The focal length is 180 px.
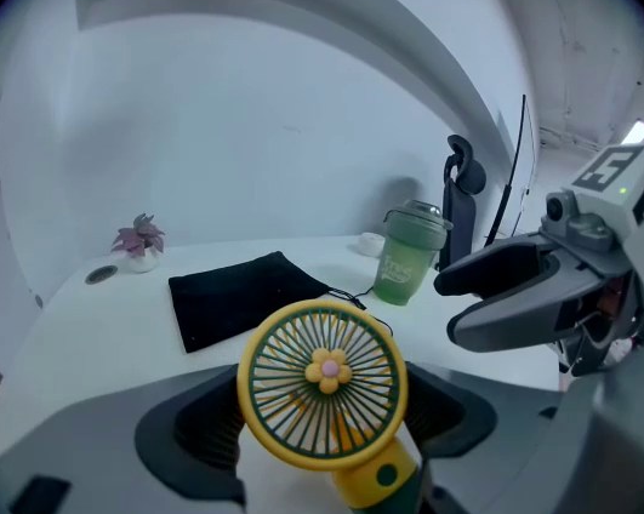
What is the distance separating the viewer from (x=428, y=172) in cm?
74.8

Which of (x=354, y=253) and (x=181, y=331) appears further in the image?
(x=354, y=253)

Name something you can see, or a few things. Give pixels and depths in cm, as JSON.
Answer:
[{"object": "fan", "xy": [323, 384], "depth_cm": 7.7}]

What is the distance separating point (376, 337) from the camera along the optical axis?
0.10m

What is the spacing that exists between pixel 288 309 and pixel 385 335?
0.190 ft

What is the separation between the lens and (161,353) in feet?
0.42

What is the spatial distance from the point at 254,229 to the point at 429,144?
2.640ft

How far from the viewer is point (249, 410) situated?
0.197 ft

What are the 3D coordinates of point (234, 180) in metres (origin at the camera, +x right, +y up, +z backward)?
(-0.210, 0.190, -0.409)

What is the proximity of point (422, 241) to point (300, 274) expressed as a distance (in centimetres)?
18.6

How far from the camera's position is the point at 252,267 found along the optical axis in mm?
294

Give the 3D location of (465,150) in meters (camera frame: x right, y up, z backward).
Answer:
(0.417, 0.324, -0.424)

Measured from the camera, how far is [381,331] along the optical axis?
9.8cm

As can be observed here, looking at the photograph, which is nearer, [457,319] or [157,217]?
[457,319]

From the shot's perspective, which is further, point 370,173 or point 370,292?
point 370,173

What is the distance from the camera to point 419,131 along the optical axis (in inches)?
24.48

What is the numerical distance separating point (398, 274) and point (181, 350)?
0.28 metres

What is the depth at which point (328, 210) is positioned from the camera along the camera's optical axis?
58.1 cm
